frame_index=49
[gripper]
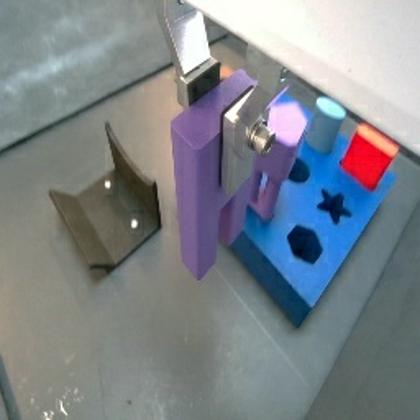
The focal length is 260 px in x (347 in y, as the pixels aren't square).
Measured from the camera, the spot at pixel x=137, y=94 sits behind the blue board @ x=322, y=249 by 22.0 cm.
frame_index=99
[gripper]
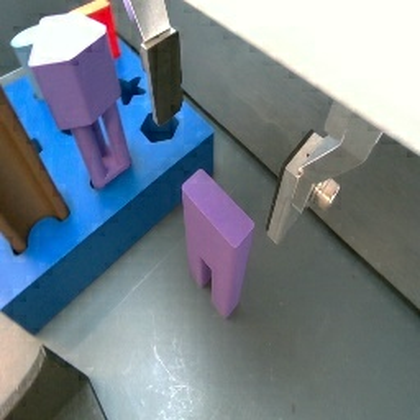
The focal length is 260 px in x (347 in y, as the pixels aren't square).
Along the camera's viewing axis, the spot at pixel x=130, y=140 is 27.6 cm out.
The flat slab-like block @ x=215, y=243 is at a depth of 17.7 cm.
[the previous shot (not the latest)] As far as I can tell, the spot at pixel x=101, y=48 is 51.0 cm from the camera.
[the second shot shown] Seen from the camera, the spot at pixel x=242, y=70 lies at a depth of 33.1 cm.
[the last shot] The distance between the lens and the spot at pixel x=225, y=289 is 20.2 cm.
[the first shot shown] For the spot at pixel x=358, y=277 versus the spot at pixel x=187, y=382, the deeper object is the spot at pixel x=358, y=277.
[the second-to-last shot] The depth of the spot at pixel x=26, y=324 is 30.6 cm.
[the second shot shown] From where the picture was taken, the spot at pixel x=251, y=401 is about 20.9 cm away.
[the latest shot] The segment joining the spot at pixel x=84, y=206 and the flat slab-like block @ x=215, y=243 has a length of 13.5 cm.
